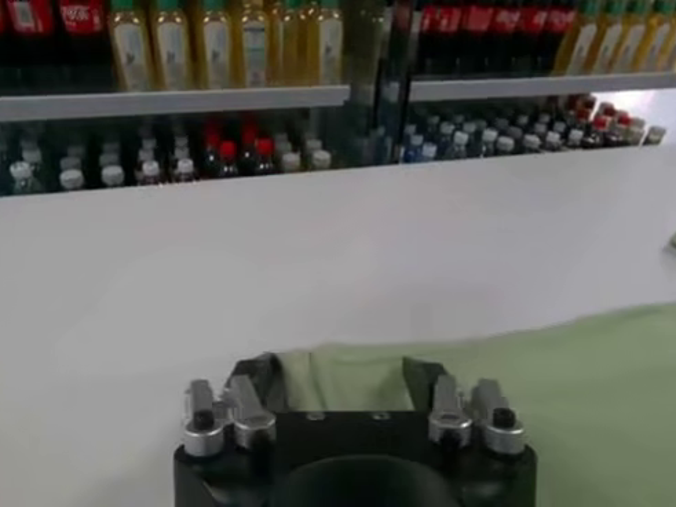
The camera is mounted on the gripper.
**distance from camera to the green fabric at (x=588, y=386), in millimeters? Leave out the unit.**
244

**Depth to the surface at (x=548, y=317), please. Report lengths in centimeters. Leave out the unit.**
28.8

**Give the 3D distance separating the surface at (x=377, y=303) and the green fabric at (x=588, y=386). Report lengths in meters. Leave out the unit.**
0.120

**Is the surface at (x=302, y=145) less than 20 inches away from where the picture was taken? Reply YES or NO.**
NO

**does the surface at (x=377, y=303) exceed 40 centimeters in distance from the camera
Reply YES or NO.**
NO

